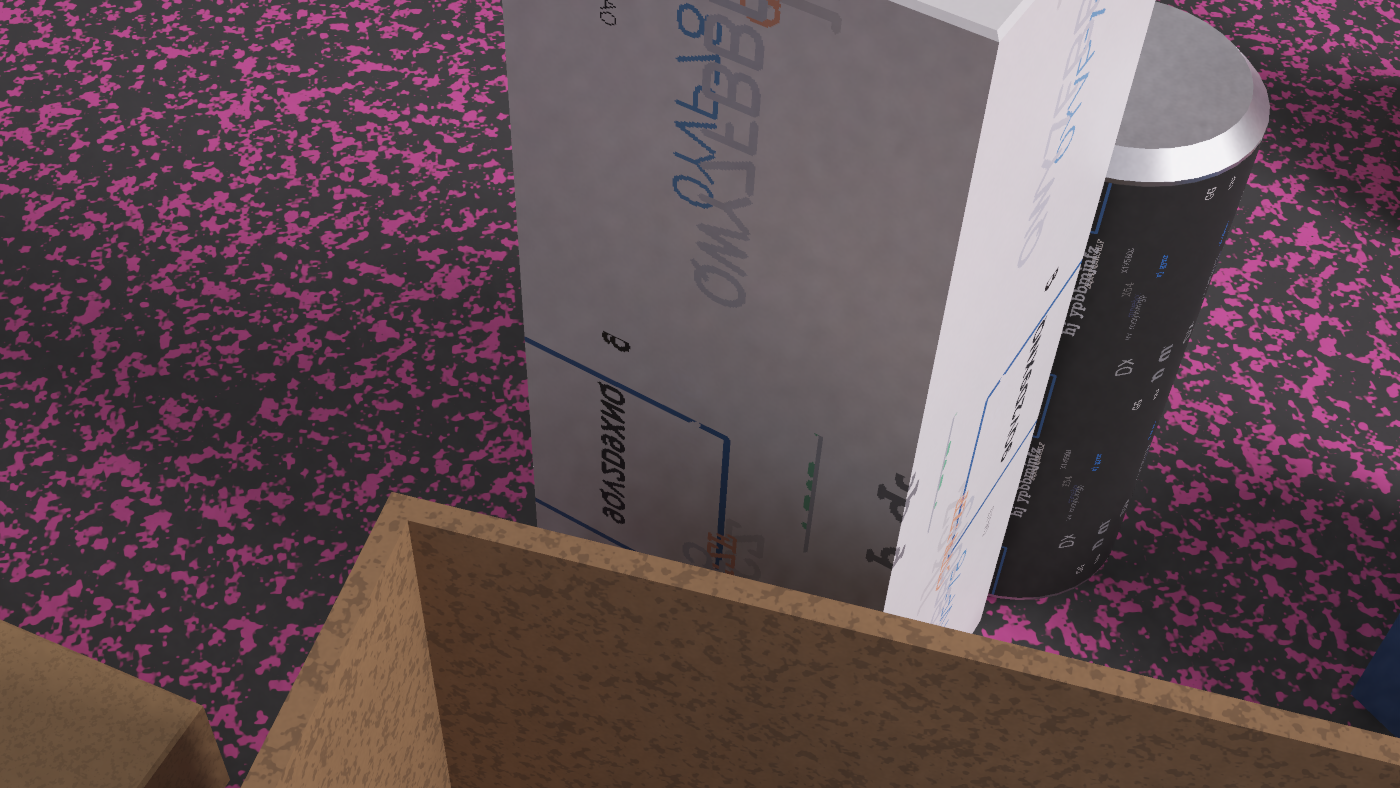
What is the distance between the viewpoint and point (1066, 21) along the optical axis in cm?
21.2

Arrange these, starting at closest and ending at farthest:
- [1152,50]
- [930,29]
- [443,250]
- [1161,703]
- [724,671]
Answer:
[930,29] < [1161,703] < [724,671] < [1152,50] < [443,250]

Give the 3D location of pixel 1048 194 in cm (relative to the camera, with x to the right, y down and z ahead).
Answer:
(5.2, -2.9, 24.7)

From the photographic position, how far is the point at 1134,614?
385mm

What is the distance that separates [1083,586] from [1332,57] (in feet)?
0.76

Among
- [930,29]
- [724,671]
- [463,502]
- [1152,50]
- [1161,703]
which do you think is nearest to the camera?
[930,29]

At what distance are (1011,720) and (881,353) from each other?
2.25 inches

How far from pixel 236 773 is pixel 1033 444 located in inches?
7.07

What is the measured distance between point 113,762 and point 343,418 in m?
0.12

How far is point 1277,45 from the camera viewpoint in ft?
1.74

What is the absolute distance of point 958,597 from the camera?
13.30 inches

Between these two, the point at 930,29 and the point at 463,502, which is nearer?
the point at 930,29

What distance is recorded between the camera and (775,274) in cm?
23.5

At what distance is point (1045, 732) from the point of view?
0.24 m

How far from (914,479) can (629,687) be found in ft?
0.19

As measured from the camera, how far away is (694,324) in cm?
25.2

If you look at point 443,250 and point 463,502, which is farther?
point 443,250

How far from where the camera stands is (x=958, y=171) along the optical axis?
0.20 m

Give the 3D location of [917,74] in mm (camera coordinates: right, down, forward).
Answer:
(26, -38, 198)

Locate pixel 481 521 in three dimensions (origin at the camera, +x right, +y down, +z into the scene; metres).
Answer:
(-0.032, 0.019, 0.247)

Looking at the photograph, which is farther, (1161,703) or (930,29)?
(1161,703)

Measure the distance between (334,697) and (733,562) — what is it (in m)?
0.08

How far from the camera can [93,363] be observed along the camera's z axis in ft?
1.40
